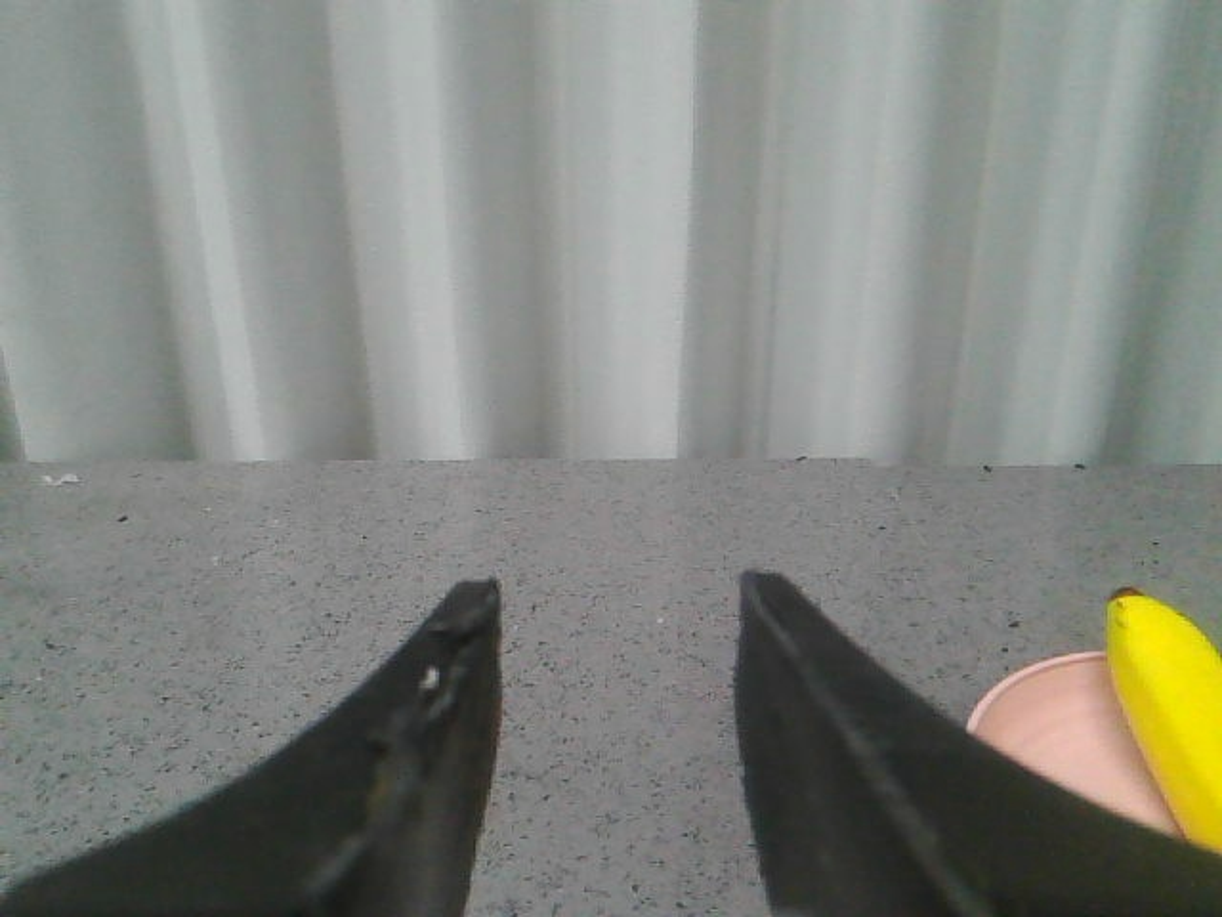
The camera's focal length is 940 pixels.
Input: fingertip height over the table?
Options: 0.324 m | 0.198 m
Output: 0.198 m
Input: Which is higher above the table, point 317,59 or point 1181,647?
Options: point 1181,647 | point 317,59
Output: point 317,59
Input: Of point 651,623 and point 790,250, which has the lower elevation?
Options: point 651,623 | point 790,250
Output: point 651,623
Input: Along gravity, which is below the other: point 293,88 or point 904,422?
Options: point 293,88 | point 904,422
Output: point 904,422
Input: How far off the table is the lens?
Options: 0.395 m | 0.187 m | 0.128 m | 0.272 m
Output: 0.272 m
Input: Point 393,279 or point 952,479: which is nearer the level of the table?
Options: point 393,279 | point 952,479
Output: point 952,479
